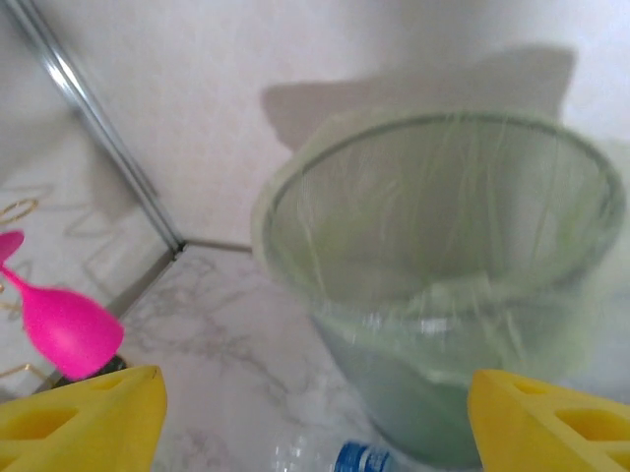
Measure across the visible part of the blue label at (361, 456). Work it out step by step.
Physical size ≈ 5.1 cm
Edge pixels: (338, 456), (390, 456)
Size in pixels = 390 - 338 = 52 px
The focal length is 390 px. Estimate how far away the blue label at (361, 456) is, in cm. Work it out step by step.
Depth = focal length × physical size / size in pixels = 390 × 5.1 / 52 = 38.2 cm
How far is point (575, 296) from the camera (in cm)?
19.1
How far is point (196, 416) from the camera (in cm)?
53.2
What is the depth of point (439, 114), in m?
0.385
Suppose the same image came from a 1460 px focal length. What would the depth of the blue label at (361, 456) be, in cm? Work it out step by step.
Depth = focal length × physical size / size in pixels = 1460 × 5.1 / 52 = 143.2 cm
